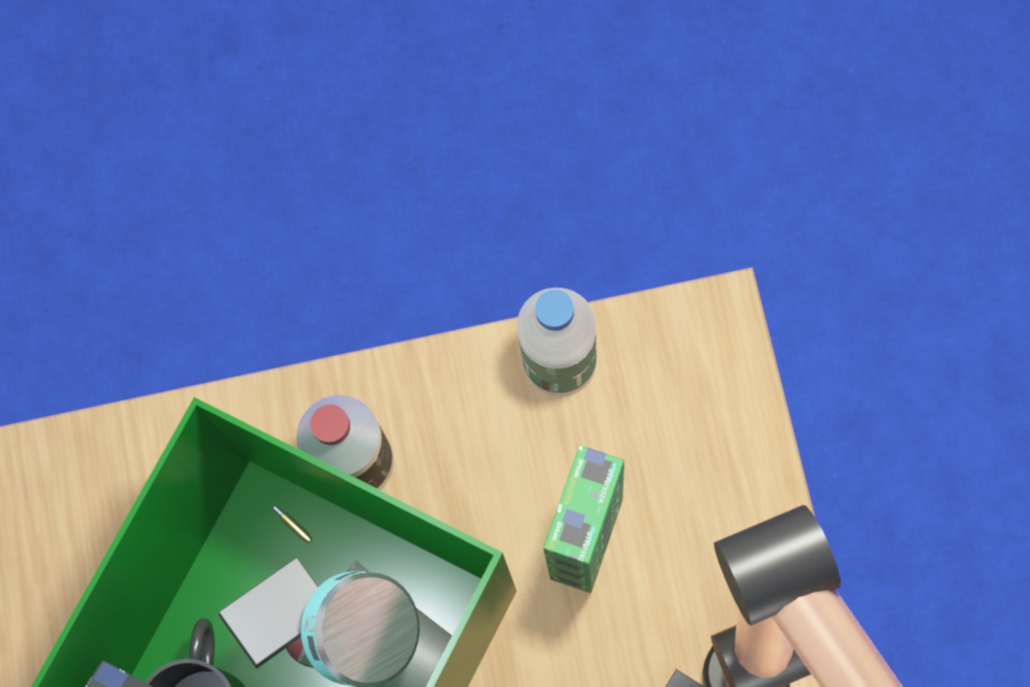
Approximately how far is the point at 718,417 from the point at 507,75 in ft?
3.518

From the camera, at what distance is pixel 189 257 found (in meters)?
2.539

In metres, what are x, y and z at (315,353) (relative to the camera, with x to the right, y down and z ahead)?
(-0.263, 0.013, 2.497)

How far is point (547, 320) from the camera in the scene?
147.2 centimetres

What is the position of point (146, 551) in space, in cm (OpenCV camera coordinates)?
(-28.5, 16.1, 146.7)

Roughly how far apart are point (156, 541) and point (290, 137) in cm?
118.1

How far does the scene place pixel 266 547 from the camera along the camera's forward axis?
1606 millimetres

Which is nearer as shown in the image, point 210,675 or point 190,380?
point 210,675

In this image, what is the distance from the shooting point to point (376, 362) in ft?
5.400

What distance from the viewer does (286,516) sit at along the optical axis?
1.604 m

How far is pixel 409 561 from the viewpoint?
159.7cm

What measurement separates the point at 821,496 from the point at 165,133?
1.007 metres

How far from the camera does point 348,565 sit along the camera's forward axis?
1.599 metres

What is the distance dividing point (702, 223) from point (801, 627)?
1.439 meters

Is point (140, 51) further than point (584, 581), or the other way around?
point (140, 51)

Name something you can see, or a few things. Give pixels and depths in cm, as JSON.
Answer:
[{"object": "box", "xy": [585, 519], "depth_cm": 142.5}]

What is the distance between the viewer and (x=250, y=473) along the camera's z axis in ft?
5.325

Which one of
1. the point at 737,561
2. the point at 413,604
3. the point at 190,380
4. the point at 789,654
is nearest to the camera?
the point at 737,561
